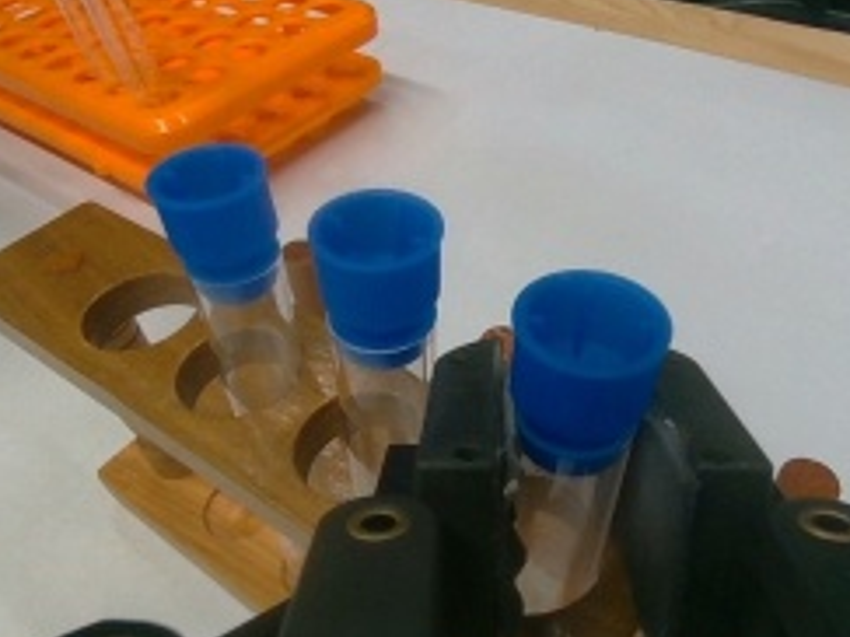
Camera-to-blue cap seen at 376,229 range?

around 8.2 cm

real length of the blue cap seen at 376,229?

around 1.9 cm

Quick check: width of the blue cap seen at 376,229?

around 1.2 cm

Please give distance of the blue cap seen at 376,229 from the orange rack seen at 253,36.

around 28.7 cm

